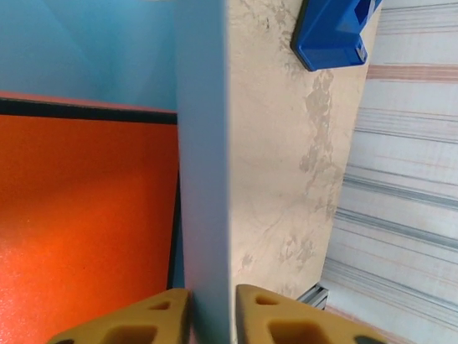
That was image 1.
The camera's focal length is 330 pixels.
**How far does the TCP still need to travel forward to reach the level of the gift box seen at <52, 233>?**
Around 2.3 cm

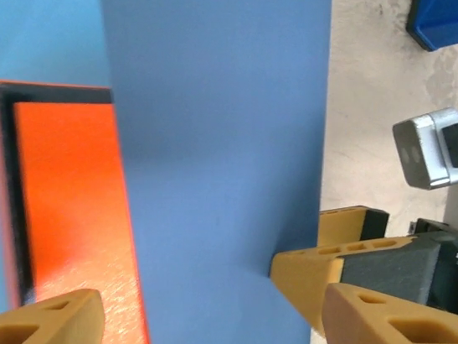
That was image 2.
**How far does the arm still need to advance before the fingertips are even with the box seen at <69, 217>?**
Around 2.0 cm

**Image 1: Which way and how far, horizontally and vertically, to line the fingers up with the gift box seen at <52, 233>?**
Left 5.5 cm, up 0.6 cm

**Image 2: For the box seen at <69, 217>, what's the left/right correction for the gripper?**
Left 4.6 cm

